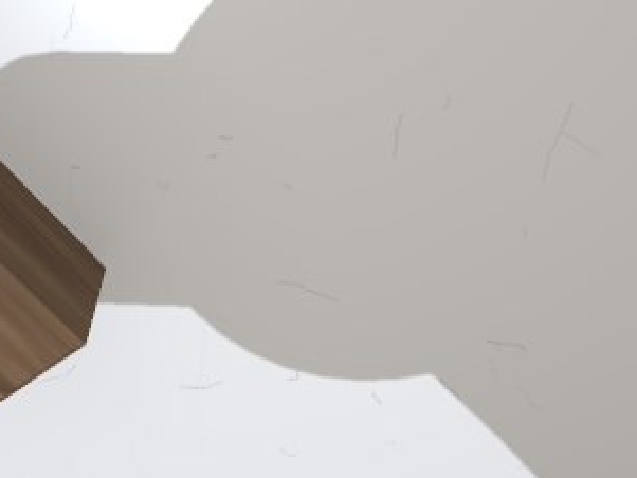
> Tell me if point <335, 201> is beyond 30 cm from the camera.
(a) No (b) Yes
(a) No
> Tell me if point <140, 335> is beyond 7 cm from the camera.
(a) No (b) Yes
(b) Yes
> Tell me if point <549, 168> is beyond 30 cm from the camera.
(a) No (b) Yes
(a) No
> Tell me if point <506, 440> is beyond 11 cm from the camera.
(a) Yes (b) No
(a) Yes
